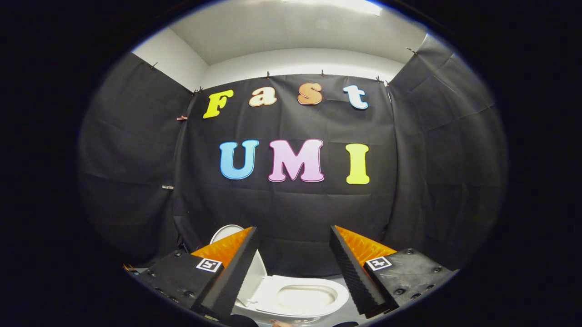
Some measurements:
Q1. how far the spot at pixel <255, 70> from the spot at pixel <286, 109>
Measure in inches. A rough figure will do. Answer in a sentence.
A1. My estimate is 34 inches.

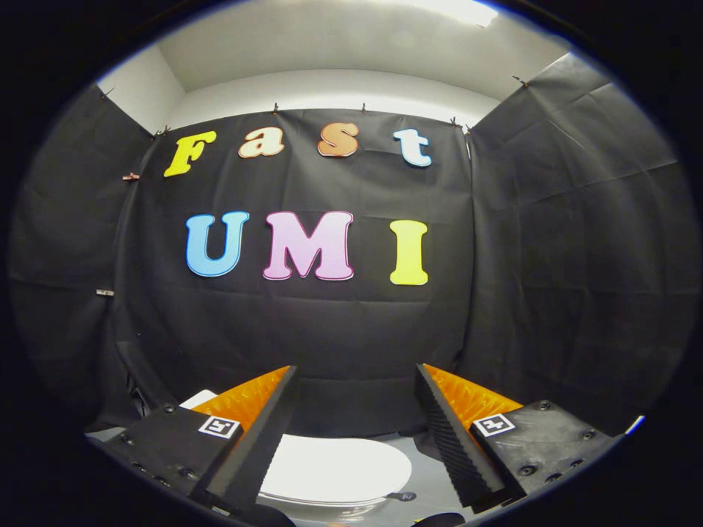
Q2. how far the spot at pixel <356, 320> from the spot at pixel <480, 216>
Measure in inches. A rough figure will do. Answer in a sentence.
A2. My estimate is 34 inches.

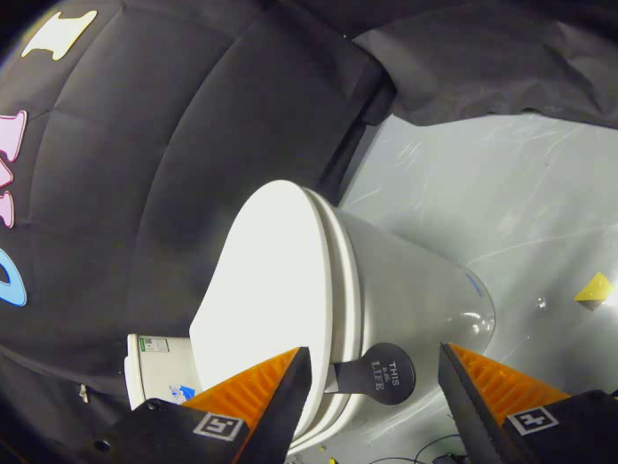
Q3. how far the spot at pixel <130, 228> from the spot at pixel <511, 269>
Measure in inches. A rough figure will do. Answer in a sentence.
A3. My estimate is 34 inches.

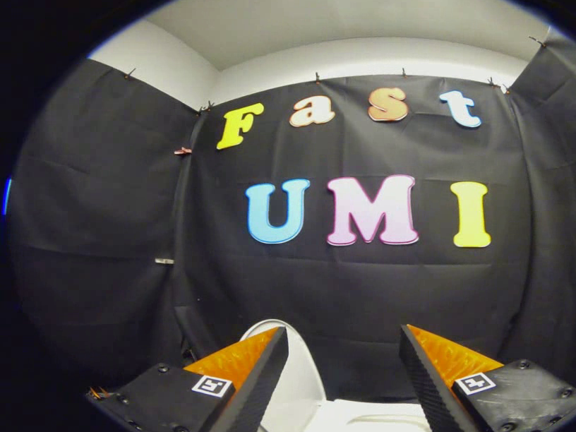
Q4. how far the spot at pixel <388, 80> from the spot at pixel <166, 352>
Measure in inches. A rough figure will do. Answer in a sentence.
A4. My estimate is 91 inches.

